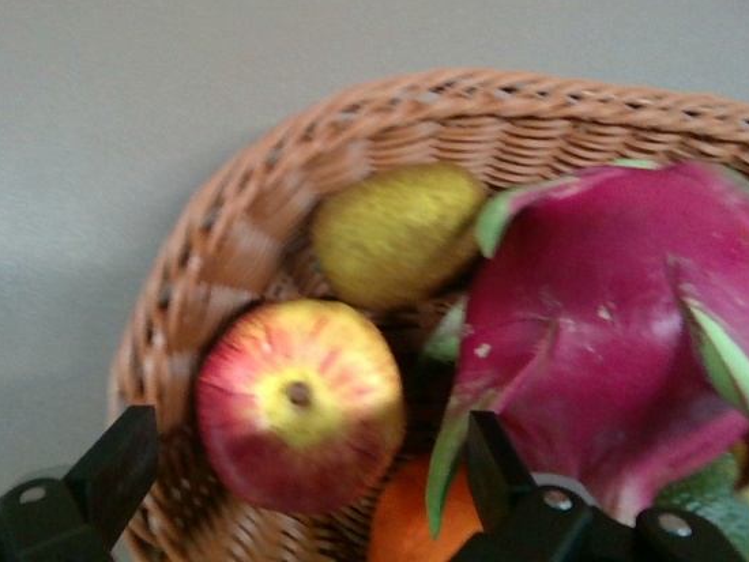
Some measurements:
Checking: how far is the apple near [298, 403] from the pear near [396, 234], in cm?
Answer:
6.3 centimetres
Quick one: depth of the orange, in cm?
Answer:
17.9 centimetres
will need to grip the pear, how wide is it
Measure in cm.
Answer:
6.4 centimetres
From the camera, how far is the apple, in cm?
Answer:
16.6 centimetres
